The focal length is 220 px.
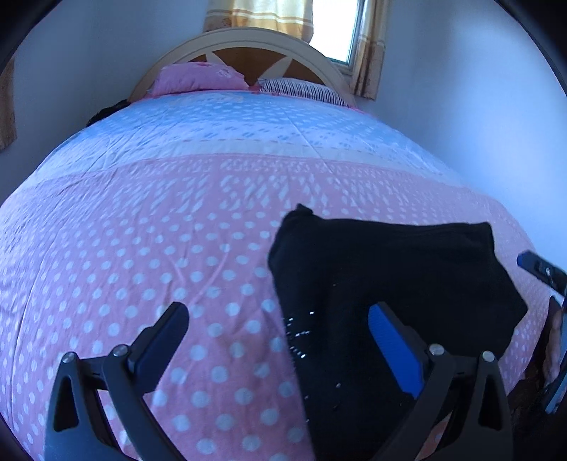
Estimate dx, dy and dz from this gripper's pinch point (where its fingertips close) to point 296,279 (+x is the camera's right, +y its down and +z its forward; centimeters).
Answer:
(1.3, -1.1, 0.3)

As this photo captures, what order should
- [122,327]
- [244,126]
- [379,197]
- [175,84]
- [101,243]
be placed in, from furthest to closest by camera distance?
1. [175,84]
2. [244,126]
3. [379,197]
4. [101,243]
5. [122,327]

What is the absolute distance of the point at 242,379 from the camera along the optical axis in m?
0.104

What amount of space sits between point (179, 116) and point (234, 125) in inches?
8.79

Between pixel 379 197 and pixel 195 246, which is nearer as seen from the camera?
pixel 195 246

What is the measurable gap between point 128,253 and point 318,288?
16.0cm

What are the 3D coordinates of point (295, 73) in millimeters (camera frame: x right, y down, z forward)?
(150, -1322, 1321)

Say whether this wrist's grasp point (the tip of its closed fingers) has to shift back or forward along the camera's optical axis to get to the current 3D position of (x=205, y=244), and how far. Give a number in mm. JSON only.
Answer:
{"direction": "forward", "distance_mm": 49}

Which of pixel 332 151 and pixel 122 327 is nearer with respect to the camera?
pixel 122 327

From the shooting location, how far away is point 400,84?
4.744 ft

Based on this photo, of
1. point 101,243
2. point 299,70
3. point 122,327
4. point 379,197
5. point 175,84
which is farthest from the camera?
point 299,70

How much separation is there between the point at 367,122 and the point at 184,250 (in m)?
1.013

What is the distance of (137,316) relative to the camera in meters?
0.119

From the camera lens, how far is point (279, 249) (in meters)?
0.149

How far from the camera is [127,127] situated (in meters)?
0.439

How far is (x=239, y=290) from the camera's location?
15.0 cm

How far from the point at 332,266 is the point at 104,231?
0.218 m

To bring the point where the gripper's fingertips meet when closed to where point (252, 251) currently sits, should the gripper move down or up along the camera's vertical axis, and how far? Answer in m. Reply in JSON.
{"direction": "up", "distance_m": 0.026}

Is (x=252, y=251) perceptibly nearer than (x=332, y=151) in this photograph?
Yes

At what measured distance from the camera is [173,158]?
0.959 ft

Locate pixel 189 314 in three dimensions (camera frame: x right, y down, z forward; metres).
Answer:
(-0.058, 0.048, 0.130)

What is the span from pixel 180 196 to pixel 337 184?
0.679 ft

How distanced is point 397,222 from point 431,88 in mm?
2135

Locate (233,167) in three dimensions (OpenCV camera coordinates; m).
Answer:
(-0.060, -0.104, 0.288)

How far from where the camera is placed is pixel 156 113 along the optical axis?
56.0cm

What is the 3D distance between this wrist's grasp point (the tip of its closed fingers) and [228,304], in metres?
0.035

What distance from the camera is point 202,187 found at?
0.796ft
